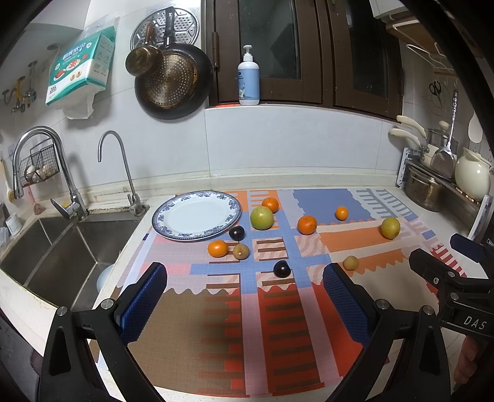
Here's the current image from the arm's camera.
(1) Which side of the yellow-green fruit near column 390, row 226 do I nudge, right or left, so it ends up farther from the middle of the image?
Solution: left
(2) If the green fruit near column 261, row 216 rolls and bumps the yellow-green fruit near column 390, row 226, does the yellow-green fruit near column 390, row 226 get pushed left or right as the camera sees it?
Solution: right
